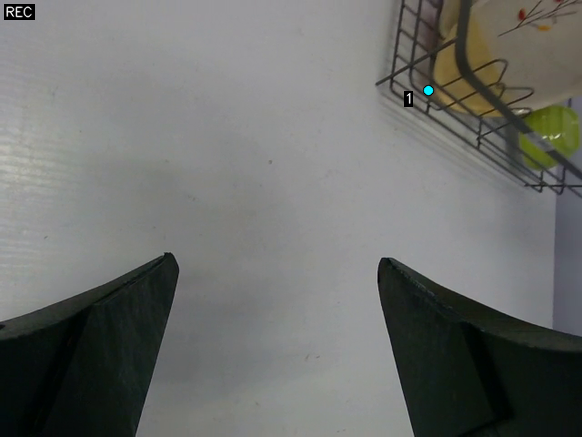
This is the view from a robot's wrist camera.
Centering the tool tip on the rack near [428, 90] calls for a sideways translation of 16.9 cm to the right.
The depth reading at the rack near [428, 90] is 42.8 cm.
